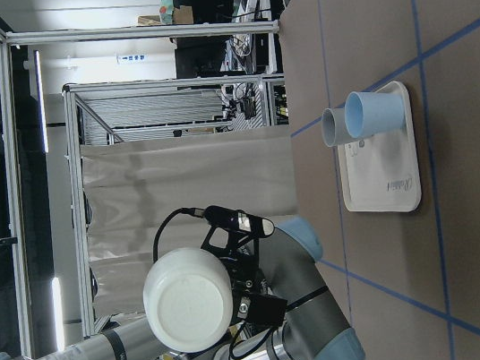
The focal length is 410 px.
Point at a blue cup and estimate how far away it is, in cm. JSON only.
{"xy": [372, 113], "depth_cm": 65.6}
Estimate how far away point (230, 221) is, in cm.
52.5
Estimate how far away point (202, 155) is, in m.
1.98
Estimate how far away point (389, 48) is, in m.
0.72
